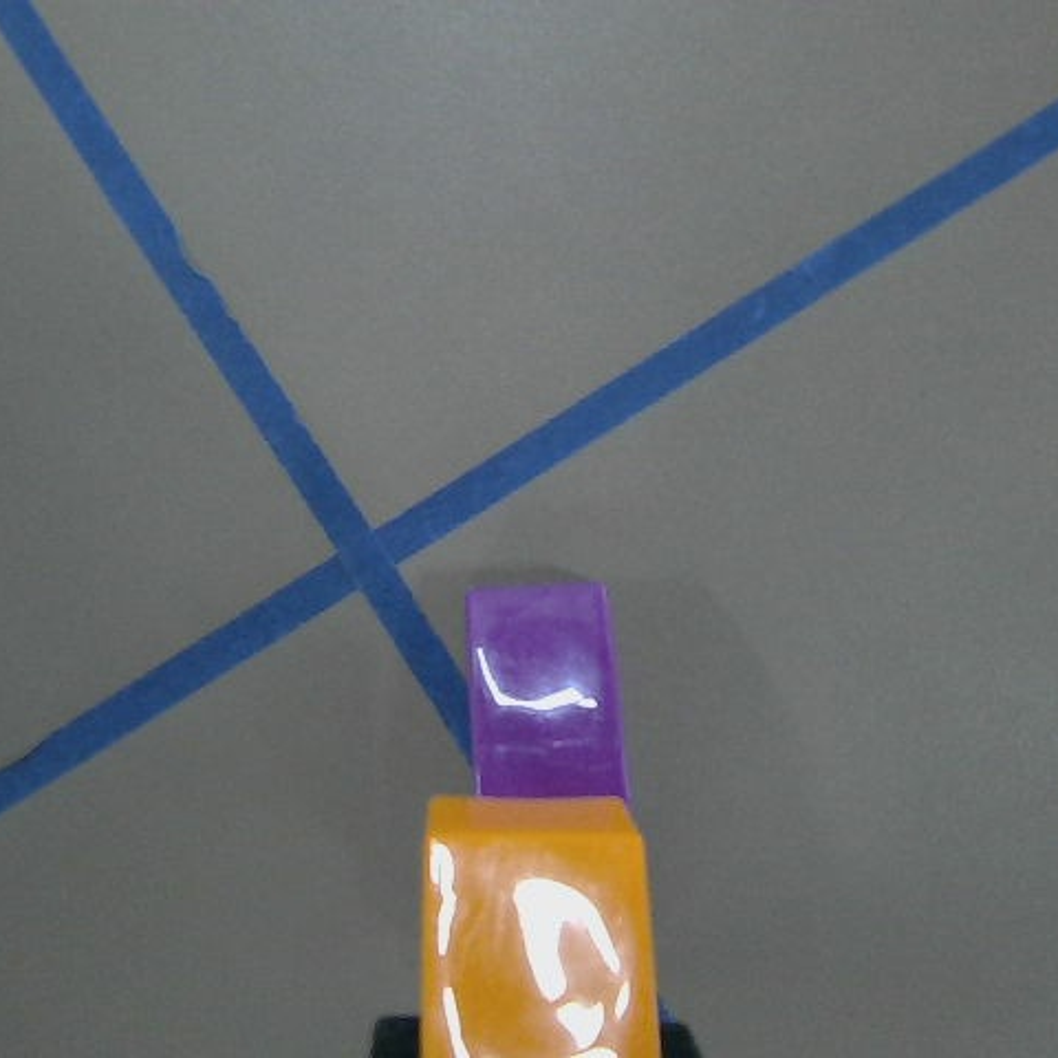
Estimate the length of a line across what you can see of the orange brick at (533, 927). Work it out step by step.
Actual span ≈ 3.1 cm
Opposite edges: (424, 927), (649, 927)
Apparent span = 649 - 424 = 225 px
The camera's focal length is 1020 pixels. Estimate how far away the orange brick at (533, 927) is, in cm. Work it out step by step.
Depth = focal length · actual span / apparent span = 1020 · 3.1 / 225 = 14.1 cm
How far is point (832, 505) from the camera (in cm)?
23.8
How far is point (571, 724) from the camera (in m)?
0.208
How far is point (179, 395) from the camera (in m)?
0.246
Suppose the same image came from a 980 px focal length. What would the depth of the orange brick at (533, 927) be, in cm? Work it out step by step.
Depth = focal length · actual span / apparent span = 980 · 3.1 / 225 = 13.5 cm
